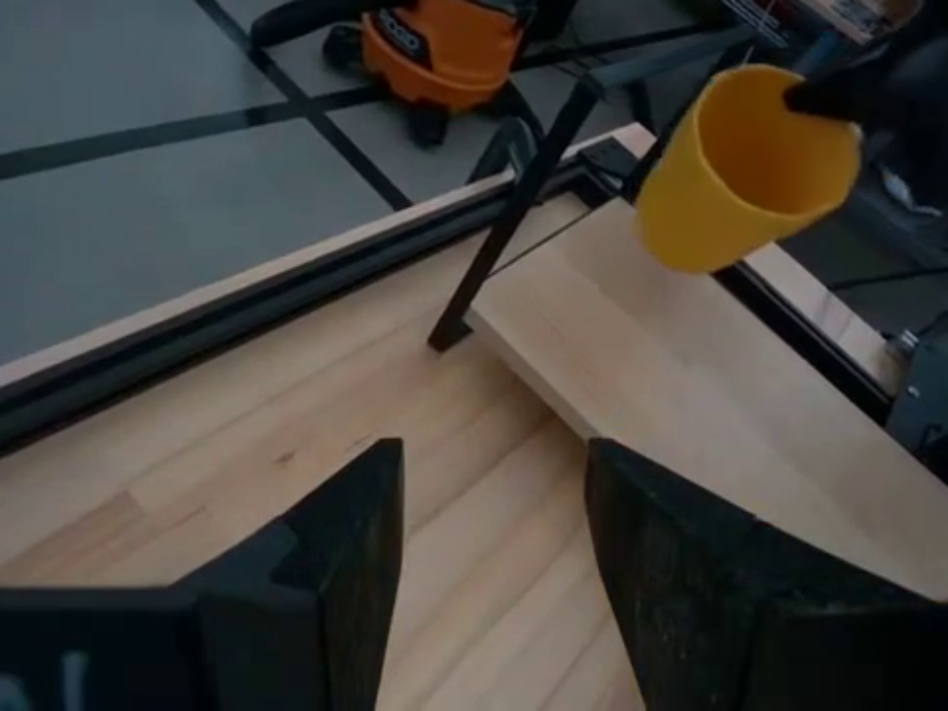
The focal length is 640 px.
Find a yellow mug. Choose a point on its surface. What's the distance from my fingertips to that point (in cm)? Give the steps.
Where the fingertips would meet: at (504, 473), depth: about 11.0 cm
Yellow mug: at (753, 174), depth: about 37.5 cm
Forward = object depth - fingertip depth = 37.5 - 11.0 = 26.5 cm
Right of the fingertips: about 17.2 cm
Down from the fingertips: about -12.9 cm
Total distance = sqrt(forward^2 + right^2 + down^2) = sqrt(26.5^2 + 17.2^2 + (-12.9)^2) = 34.1 cm
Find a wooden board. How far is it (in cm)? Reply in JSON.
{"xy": [627, 336], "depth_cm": 38.5}
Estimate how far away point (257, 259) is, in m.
1.485
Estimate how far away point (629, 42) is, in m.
3.200
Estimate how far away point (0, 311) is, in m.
1.177
